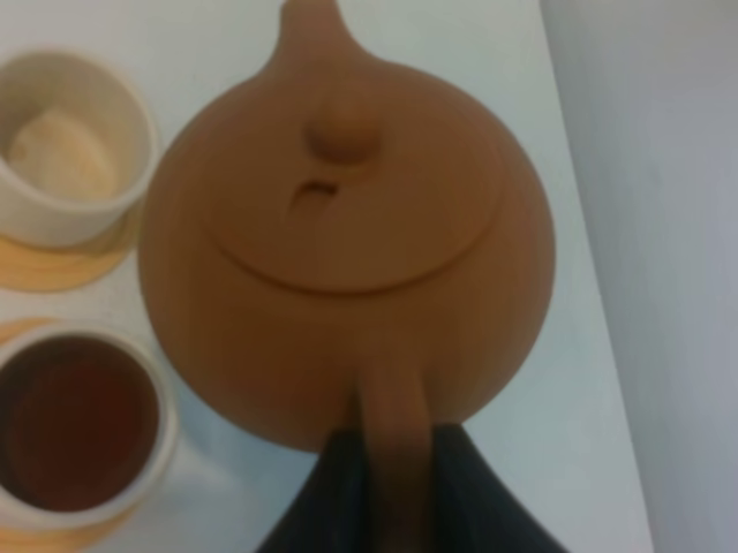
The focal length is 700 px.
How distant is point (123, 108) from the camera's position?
0.229 meters

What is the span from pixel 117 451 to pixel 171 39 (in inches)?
6.86

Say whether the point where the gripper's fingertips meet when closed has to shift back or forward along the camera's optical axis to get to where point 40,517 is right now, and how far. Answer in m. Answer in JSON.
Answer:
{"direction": "forward", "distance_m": 0.052}

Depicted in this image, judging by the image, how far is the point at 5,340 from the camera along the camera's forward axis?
0.215m

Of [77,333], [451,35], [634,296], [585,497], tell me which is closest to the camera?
[77,333]

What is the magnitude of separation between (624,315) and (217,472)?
32.3 centimetres

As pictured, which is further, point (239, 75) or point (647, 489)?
point (647, 489)

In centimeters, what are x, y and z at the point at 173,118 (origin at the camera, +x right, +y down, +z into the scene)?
(-7.9, -6.4, 28.2)

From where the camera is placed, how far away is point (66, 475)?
0.653ft

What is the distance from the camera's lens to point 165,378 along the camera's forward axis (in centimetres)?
20.6

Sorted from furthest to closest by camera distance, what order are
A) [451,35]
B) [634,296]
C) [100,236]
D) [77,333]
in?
[634,296], [451,35], [100,236], [77,333]

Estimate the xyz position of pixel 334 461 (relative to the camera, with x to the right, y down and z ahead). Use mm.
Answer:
(-5, 26, 101)

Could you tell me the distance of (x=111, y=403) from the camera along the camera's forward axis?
0.211 meters

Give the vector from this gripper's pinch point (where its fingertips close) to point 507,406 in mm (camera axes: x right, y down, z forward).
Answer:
(67, 36, 239)

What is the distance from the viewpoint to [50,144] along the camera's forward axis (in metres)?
0.237

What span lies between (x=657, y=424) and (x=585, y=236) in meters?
0.129

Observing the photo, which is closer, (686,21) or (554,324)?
(554,324)

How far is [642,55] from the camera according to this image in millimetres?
477

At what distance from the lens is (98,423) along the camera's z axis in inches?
8.24

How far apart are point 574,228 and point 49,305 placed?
0.320 metres

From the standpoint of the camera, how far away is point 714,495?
0.449 m

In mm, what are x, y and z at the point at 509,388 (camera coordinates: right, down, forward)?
(71, 57, 363)

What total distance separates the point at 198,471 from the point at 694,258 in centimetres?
35.2

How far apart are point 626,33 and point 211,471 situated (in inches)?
15.87

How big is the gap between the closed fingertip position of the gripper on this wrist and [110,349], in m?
0.115

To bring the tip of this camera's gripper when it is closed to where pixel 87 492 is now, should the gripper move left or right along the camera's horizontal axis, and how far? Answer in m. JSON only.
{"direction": "left", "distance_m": 0.080}

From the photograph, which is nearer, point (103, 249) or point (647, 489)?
point (103, 249)
